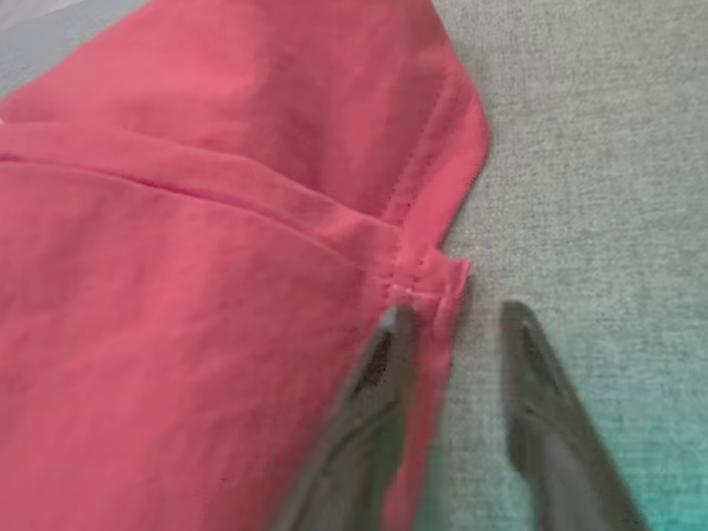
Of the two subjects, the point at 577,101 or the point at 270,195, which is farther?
the point at 577,101

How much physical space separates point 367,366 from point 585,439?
1.36 inches

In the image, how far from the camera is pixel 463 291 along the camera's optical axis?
0.350ft

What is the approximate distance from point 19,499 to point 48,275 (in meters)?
0.035

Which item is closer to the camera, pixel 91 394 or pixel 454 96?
pixel 91 394

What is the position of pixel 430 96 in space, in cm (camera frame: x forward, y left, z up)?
(12.3, -1.7, 3.9)

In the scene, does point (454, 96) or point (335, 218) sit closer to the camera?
point (335, 218)

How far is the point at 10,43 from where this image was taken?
32.1 cm

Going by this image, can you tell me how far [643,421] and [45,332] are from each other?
0.323 feet

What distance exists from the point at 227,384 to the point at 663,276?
0.079 metres

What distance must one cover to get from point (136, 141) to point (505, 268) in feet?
0.238

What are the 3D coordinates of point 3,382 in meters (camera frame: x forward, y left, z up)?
(0.093, 0.054, -0.018)

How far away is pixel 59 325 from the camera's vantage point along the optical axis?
0.312ft

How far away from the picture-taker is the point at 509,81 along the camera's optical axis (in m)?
0.138

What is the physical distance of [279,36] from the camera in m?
0.118

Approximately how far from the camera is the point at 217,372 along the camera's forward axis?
0.085 m

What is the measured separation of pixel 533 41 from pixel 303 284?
0.100m

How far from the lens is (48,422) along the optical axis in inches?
3.48

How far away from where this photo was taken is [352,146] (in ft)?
0.384

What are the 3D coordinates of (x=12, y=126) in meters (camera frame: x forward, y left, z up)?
(0.115, 0.064, 0.026)

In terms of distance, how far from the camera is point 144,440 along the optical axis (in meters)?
0.082
